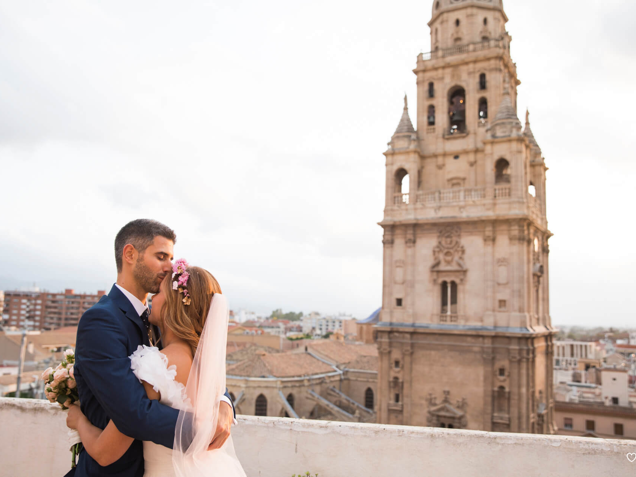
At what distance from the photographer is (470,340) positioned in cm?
2312

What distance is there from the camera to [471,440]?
5.24m

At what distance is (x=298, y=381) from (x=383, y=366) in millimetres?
14227

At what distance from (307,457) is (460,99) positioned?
26.2m

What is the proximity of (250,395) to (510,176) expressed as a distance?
23455mm

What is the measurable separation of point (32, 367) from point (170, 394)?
54.6 m

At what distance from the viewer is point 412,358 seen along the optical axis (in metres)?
24.1

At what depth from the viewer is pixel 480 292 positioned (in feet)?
76.6

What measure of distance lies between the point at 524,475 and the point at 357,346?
5380cm

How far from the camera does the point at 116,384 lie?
8.99 ft

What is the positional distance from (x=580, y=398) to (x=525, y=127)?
2907cm

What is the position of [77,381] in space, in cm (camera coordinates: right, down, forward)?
(-157, 93, 310)

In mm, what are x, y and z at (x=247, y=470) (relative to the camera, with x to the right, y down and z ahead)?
(-829, 2719, 5578)

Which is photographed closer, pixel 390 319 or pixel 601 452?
pixel 601 452

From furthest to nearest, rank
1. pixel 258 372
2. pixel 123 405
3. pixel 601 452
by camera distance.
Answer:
pixel 258 372, pixel 601 452, pixel 123 405

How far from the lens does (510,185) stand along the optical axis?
23.5 m

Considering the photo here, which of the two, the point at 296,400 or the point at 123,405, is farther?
the point at 296,400

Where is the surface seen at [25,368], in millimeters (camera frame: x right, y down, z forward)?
(-29016, 12908, 47379)

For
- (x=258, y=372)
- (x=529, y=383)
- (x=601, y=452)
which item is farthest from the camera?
(x=258, y=372)

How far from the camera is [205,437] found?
305cm

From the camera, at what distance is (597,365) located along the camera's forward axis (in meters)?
68.2

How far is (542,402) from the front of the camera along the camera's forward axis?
25.0 meters

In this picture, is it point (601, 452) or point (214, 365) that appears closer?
point (214, 365)
